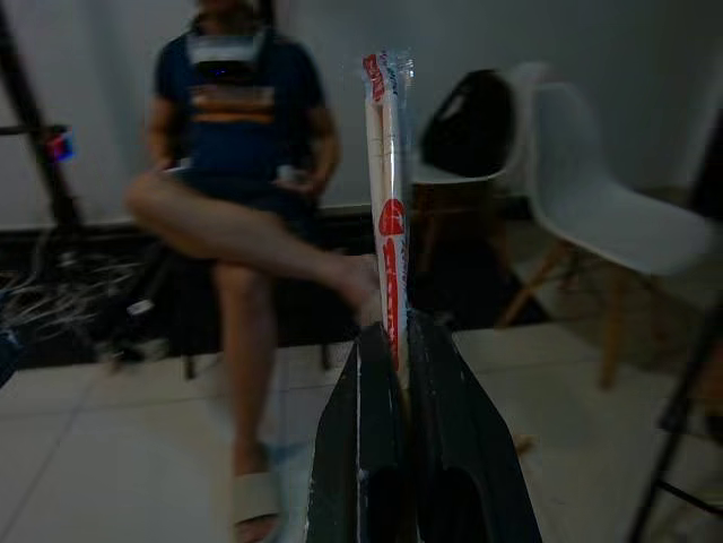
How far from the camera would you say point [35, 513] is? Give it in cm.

96.0 centimetres

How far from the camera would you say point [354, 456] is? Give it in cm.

6.8 centimetres

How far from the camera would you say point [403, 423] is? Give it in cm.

8.2 centimetres

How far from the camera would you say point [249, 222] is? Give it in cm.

88.1 centimetres

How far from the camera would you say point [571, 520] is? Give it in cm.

92.9 centimetres

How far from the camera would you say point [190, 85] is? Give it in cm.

109.9 centimetres

